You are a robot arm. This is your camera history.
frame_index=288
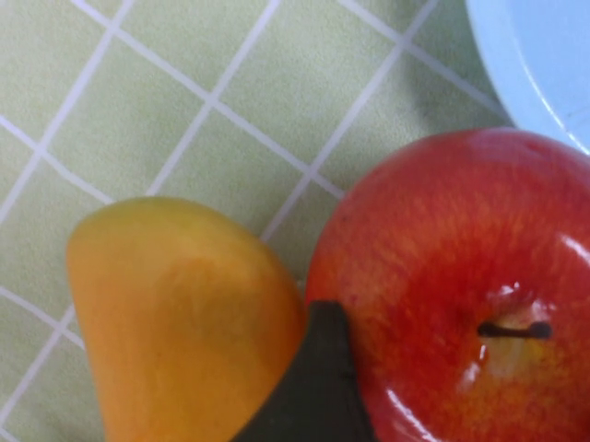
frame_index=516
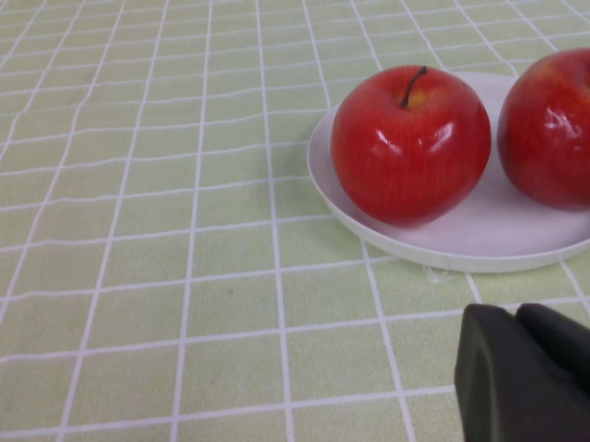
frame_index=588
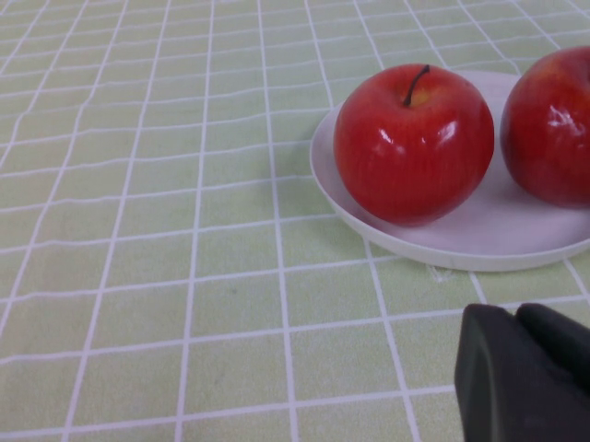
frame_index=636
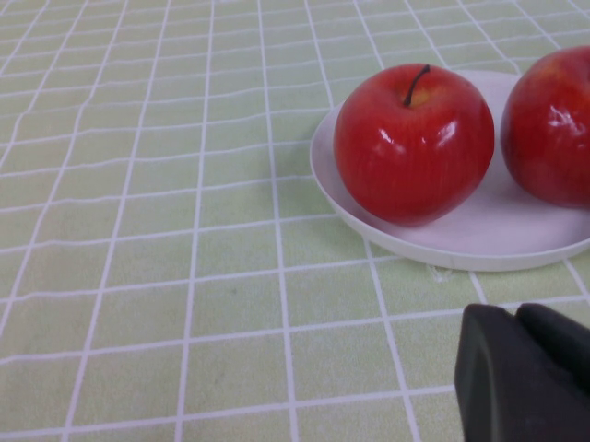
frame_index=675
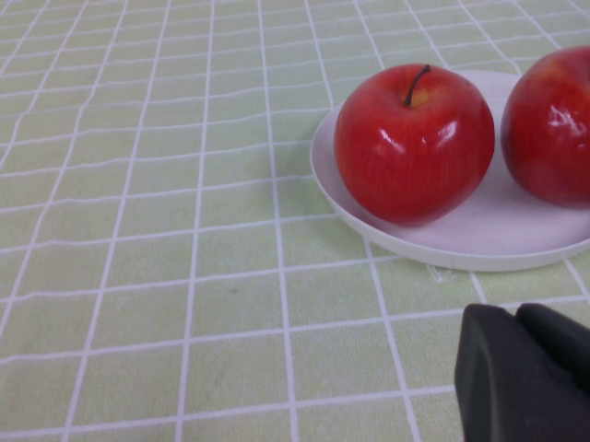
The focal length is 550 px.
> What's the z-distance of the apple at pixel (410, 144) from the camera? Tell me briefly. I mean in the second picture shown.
0.262 metres.
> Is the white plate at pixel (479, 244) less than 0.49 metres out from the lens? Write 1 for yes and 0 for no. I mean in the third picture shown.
1
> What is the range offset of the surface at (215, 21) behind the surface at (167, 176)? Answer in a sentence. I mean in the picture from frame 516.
The surface at (215, 21) is 0.186 metres farther back.
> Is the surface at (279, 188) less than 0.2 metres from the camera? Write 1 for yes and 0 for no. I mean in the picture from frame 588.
0
